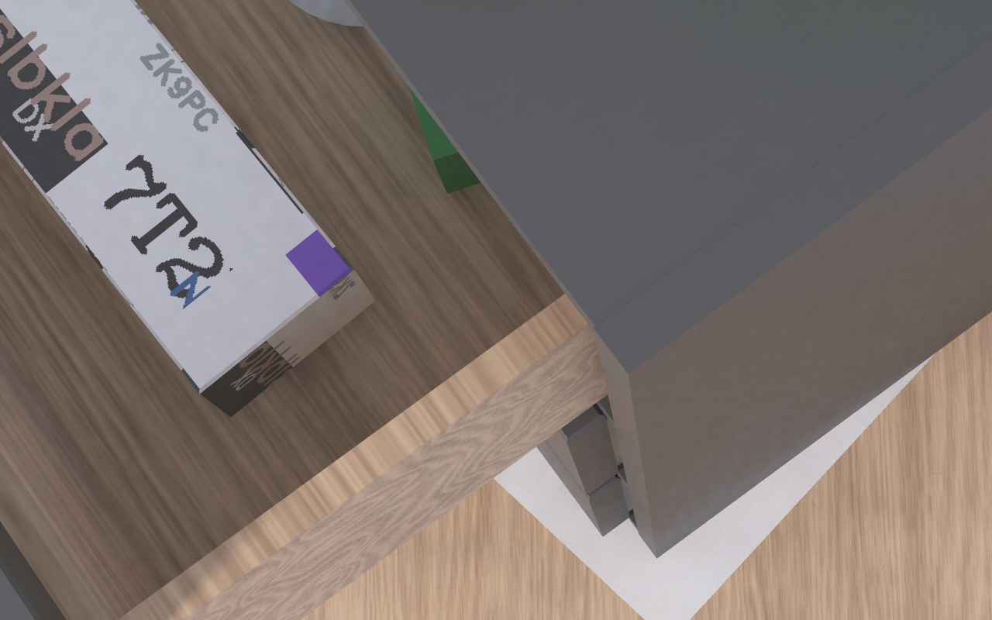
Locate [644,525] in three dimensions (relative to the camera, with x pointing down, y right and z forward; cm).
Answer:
(7.1, 4.9, 75.7)

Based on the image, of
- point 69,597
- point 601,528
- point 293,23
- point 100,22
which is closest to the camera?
point 69,597

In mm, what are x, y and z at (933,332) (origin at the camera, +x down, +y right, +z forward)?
(8, 146, 767)

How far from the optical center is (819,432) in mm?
818

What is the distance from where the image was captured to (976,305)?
0.784 m

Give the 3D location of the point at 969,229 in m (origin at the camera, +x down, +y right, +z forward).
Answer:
(-0.020, 0.120, 0.584)

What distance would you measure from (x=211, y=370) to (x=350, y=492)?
7.7cm

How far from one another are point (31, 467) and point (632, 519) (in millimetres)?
363

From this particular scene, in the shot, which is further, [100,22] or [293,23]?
[293,23]

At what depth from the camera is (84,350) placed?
580mm

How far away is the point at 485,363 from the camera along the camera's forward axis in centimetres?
47.5

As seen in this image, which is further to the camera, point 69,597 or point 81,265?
point 81,265

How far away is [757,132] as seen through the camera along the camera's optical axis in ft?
1.453

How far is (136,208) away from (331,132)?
6.3 centimetres

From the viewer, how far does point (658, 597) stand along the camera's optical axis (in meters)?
0.834

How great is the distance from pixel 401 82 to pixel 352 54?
1.5 centimetres

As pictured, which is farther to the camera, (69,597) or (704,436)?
(704,436)

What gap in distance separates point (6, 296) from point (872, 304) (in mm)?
221

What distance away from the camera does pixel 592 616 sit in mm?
835

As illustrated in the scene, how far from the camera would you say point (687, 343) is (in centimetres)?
45.0

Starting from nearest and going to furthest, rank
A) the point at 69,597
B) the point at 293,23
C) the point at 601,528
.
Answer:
the point at 69,597
the point at 293,23
the point at 601,528

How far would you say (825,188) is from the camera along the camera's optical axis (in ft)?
1.441

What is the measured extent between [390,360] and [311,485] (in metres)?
0.103
